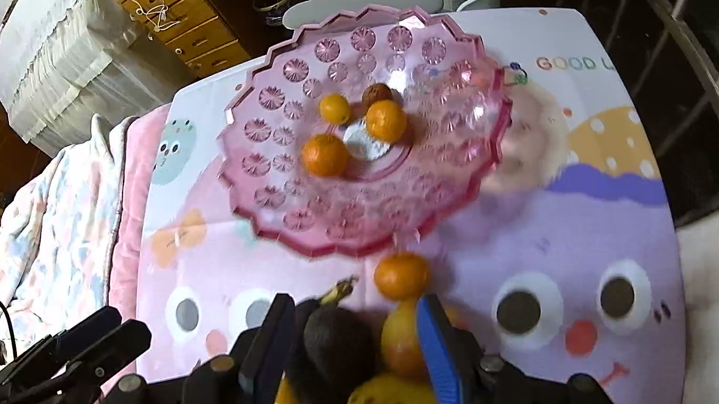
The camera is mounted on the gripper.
Prompt: The tangerine located at <323, 155>: how wide?
(1) 23 mm
(2) 46 mm
(3) 11 mm
(4) 95 mm
Response: 2

Prompt: Find the depth of the pink scalloped plastic bowl located at <438, 69>.
(1) 87 mm
(2) 47 mm
(3) 161 mm
(4) 298 mm
Response: 4

